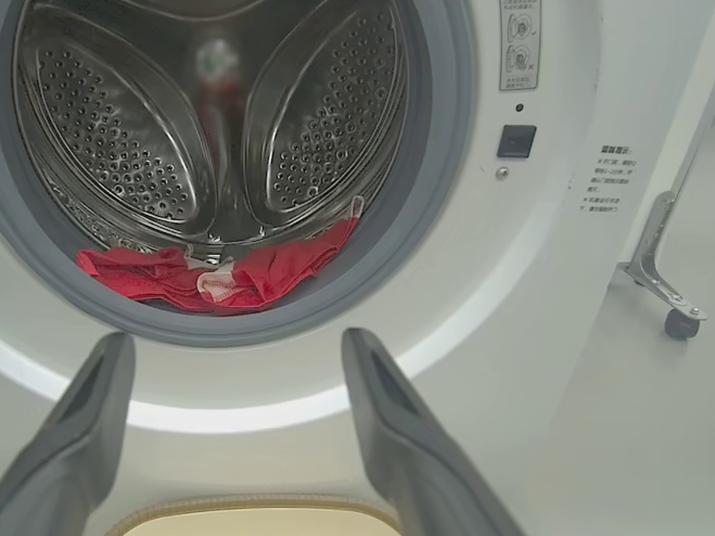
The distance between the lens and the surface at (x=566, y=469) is 34.2 in.
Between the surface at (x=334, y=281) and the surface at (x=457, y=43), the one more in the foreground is the surface at (x=457, y=43).
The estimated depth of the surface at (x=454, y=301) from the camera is 16.0 in.
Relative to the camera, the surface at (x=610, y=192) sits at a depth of 15.3 in.
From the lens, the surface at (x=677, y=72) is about 14.2 in away.
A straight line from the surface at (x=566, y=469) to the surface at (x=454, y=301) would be 23.2 in long.
